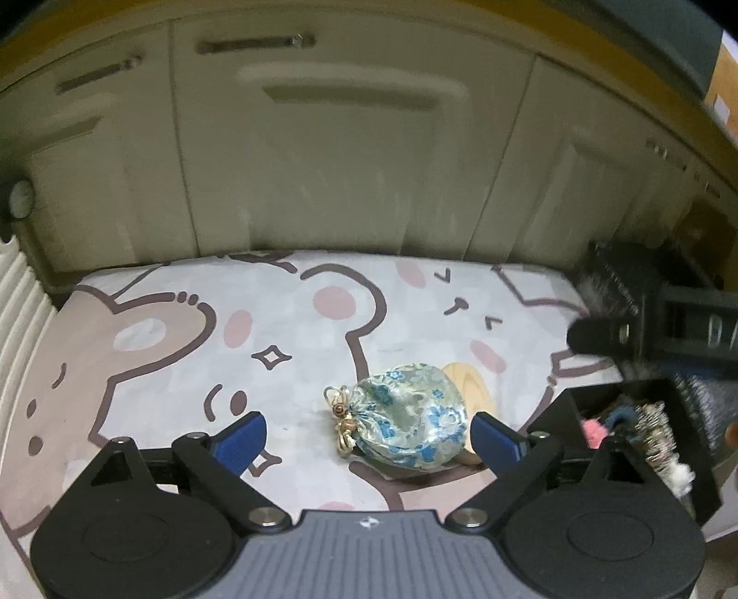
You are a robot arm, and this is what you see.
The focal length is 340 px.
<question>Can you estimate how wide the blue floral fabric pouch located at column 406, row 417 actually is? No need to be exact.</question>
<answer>4 inches</answer>
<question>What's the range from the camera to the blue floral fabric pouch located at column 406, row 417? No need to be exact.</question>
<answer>9 inches</answer>
